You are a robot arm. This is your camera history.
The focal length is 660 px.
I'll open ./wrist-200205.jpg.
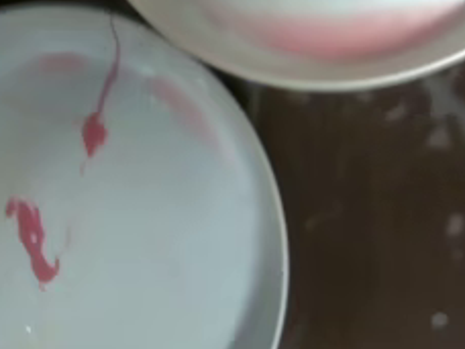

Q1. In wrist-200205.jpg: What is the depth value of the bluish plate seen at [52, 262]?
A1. I'd estimate 0.263 meters.

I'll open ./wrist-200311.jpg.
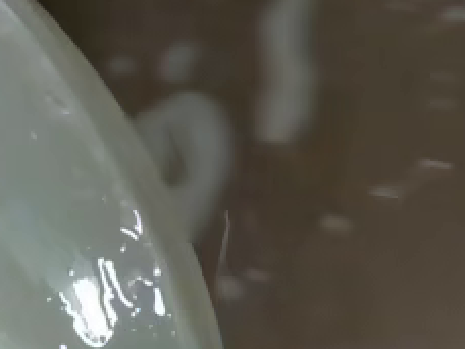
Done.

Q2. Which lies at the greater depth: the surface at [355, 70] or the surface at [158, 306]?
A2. Farther: the surface at [355, 70]

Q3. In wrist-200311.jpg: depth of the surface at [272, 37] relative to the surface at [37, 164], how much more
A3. Close to 0.027 meters.

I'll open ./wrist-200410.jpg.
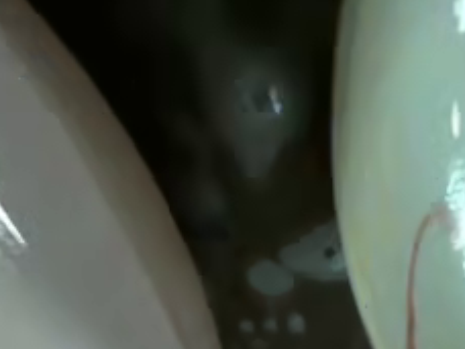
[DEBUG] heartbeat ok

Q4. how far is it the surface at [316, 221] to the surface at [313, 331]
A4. approx 0.024 meters

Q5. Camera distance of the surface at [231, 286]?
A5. 0.121 meters.

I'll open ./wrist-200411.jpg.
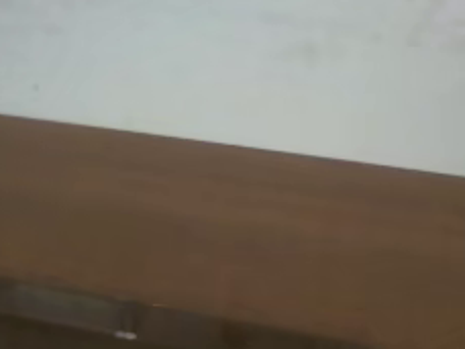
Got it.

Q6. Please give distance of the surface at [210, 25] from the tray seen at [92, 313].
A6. roughly 0.331 meters

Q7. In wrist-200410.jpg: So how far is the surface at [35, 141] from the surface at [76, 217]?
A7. ~0.013 meters

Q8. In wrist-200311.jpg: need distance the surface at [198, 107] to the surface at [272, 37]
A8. Looks like 0.022 meters.

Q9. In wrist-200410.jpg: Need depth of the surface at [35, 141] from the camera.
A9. Its depth is about 0.099 meters.

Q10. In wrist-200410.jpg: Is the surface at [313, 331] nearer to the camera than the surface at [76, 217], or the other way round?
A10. The closer one is the surface at [76, 217].

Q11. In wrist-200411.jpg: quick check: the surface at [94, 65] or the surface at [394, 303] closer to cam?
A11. the surface at [394, 303]

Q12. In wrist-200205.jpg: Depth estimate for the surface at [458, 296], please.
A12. Close to 0.224 meters.

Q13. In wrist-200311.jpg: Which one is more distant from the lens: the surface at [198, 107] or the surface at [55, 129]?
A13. The surface at [198, 107] is the more distant one.

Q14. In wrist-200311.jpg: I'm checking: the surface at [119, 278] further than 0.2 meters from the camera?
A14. no

